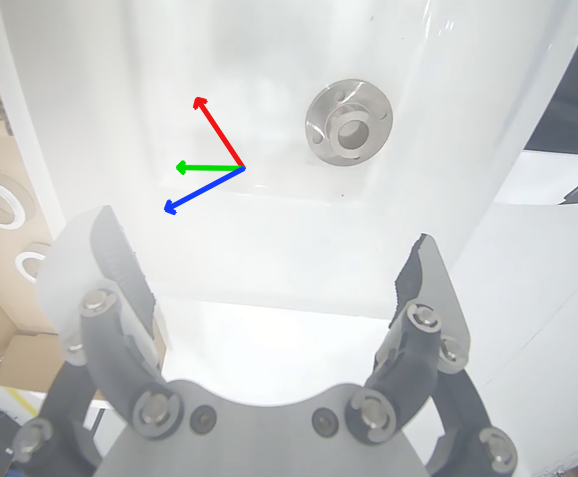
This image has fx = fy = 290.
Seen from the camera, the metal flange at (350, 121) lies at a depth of 0.182 m.
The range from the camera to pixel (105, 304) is 0.075 m.
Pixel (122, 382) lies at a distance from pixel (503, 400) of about 3.254 m.
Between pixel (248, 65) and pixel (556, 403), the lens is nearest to pixel (248, 65).
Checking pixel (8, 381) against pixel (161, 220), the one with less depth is pixel (161, 220).
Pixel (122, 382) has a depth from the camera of 0.063 m.
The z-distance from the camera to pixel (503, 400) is 2.441 m.
